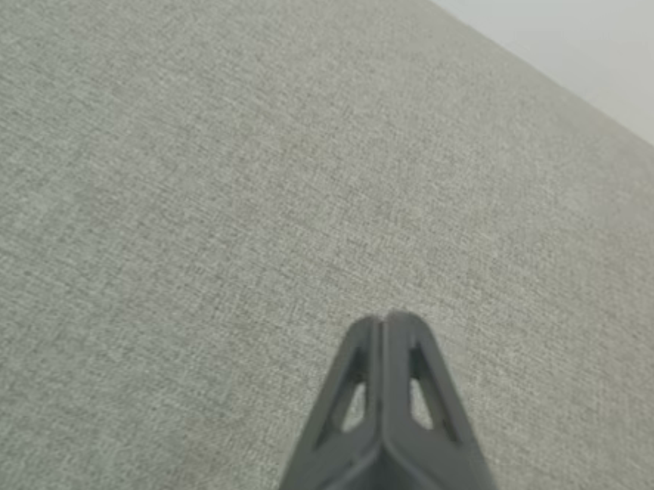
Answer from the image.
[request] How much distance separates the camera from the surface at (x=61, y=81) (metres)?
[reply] 0.22 m
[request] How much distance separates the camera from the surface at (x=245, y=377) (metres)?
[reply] 0.18 m
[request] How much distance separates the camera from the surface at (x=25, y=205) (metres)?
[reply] 0.19 m
